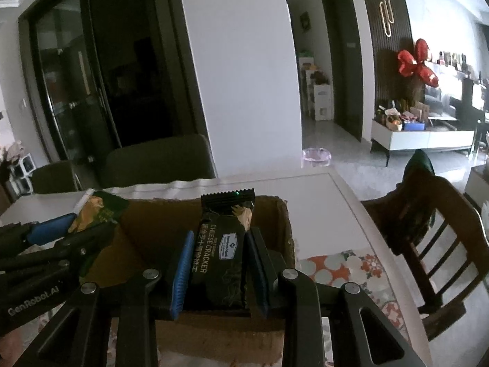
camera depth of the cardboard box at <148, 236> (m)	0.282
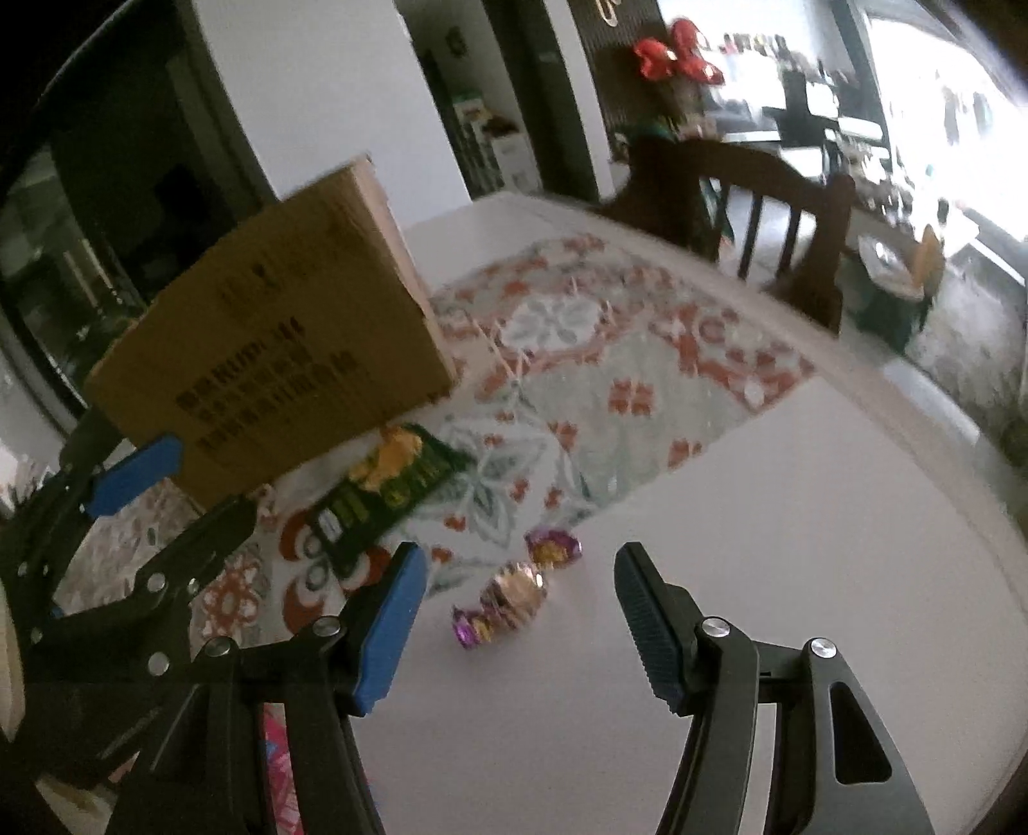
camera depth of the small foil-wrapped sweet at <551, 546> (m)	0.149
